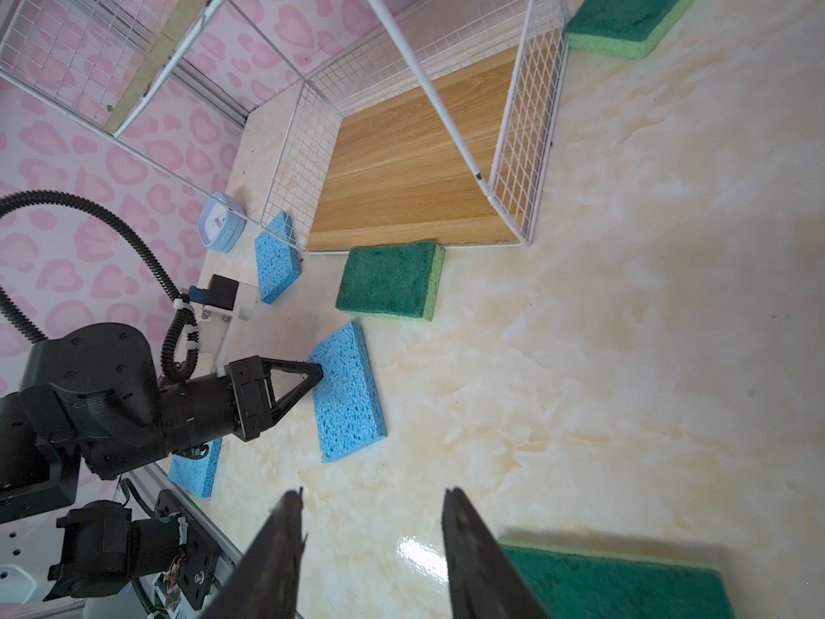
Operator: The green sponge near (627, 583) closer than 13 centimeters to the fingertips? True or false?
Robot: False
